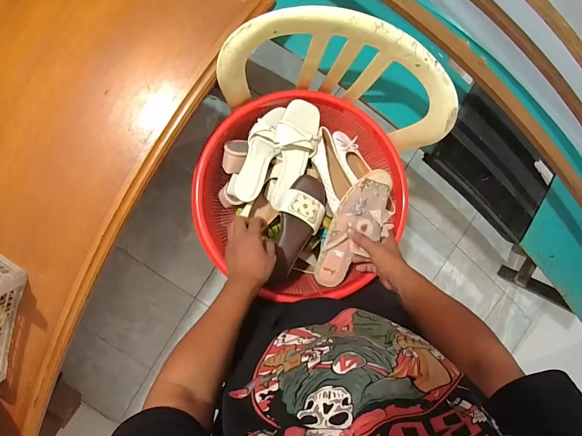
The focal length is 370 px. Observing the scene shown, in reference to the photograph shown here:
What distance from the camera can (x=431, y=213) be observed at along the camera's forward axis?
56.79 inches

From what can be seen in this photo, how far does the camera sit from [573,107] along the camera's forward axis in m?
0.613

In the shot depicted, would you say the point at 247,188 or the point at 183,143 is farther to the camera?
the point at 183,143

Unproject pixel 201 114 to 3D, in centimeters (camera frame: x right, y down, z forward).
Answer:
(-32.6, -39.4, 129.8)

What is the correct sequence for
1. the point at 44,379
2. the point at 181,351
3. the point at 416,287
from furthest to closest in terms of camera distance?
the point at 44,379 → the point at 416,287 → the point at 181,351

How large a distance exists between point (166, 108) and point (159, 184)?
76.7 centimetres

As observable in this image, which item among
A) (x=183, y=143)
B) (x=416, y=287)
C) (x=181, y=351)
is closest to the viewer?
(x=181, y=351)

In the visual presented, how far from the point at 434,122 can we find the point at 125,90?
1.849 ft

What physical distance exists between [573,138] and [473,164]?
0.352 meters

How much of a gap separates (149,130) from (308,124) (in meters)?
0.319

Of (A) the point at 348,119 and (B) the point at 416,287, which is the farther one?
(A) the point at 348,119

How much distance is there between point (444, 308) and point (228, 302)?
0.319 meters

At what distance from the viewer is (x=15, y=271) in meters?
0.559

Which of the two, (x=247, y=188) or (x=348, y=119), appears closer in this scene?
(x=247, y=188)

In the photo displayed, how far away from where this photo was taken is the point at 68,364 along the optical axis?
1286 millimetres

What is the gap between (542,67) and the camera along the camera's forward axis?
1.997ft

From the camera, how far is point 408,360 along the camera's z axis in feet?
1.030

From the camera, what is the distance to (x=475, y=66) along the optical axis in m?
0.574

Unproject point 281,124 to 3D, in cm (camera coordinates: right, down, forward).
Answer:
(-1.9, -19.5, 73.7)

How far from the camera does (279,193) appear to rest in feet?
2.508

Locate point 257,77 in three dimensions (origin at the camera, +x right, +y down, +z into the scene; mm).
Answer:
(-123, -543, 1318)

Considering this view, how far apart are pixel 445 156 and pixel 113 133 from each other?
71.1 cm

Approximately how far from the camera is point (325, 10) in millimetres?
508
